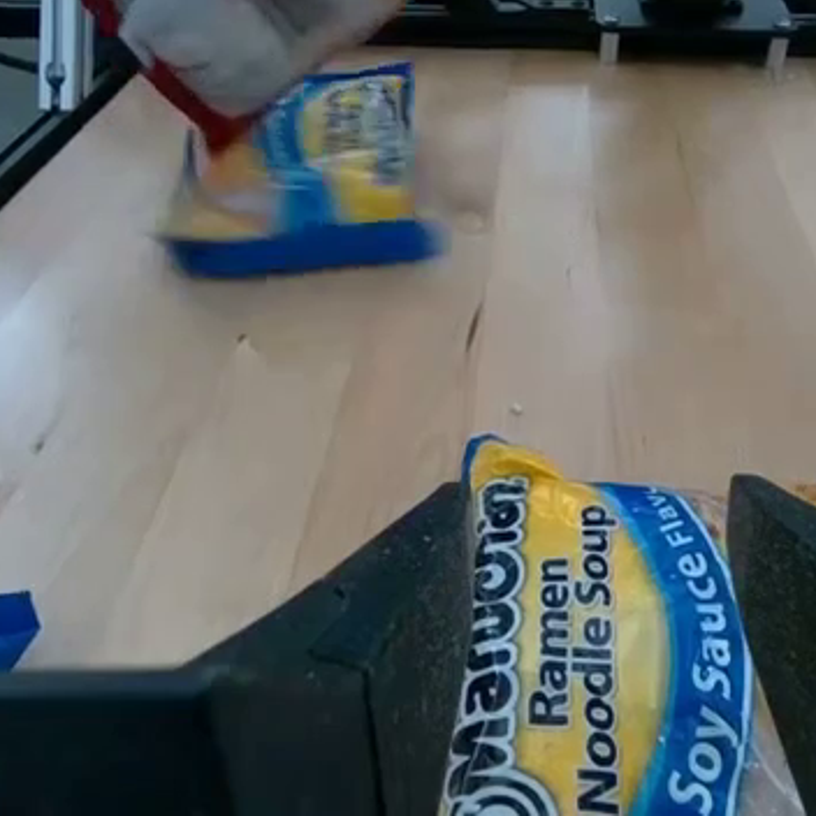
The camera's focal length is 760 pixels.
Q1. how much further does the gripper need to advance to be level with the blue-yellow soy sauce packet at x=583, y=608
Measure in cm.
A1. 4.5

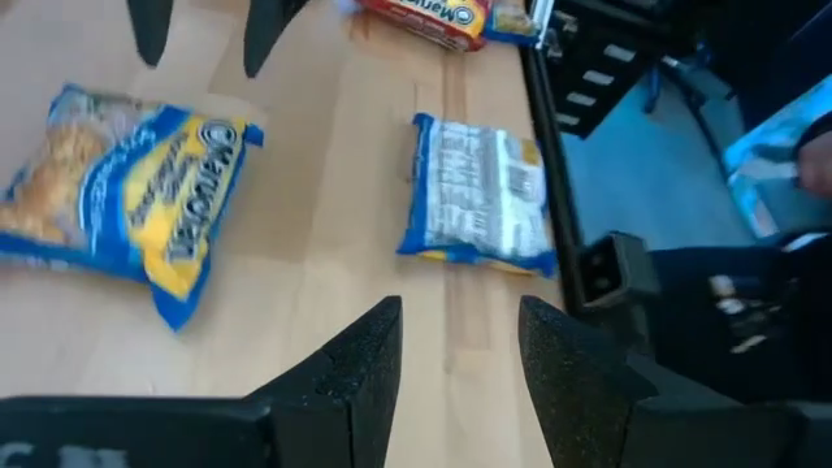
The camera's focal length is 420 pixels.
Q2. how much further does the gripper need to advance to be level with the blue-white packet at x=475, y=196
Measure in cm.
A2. 19.6

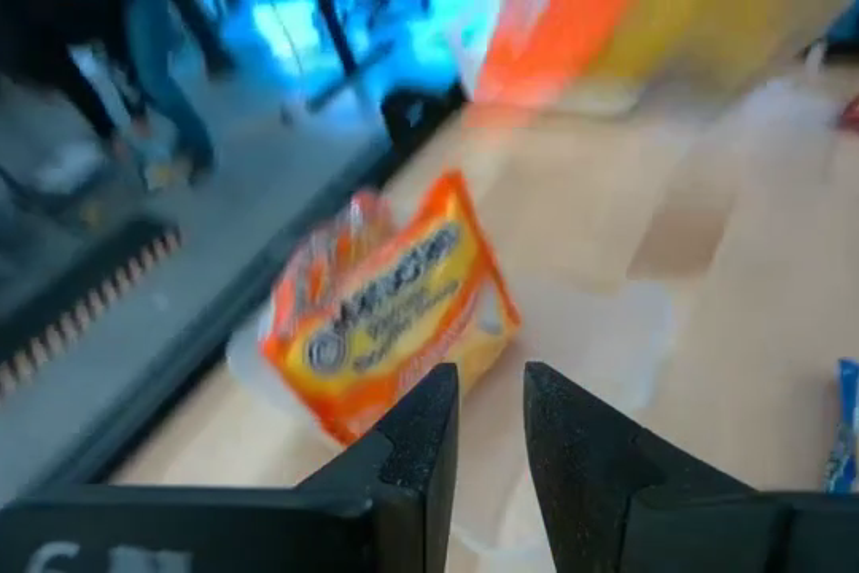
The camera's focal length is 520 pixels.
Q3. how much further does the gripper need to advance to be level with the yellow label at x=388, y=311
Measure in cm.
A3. 13.7

